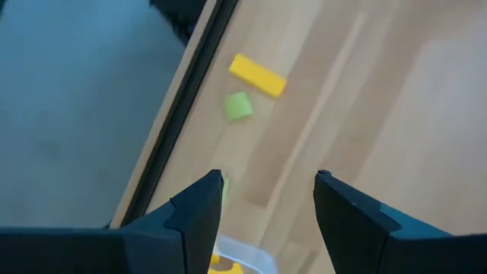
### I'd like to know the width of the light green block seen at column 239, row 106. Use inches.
Approximately 1.4 inches

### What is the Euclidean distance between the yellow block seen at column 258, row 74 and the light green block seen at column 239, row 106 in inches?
Approximately 1.9 inches

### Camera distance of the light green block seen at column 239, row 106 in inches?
Approximately 12.5 inches

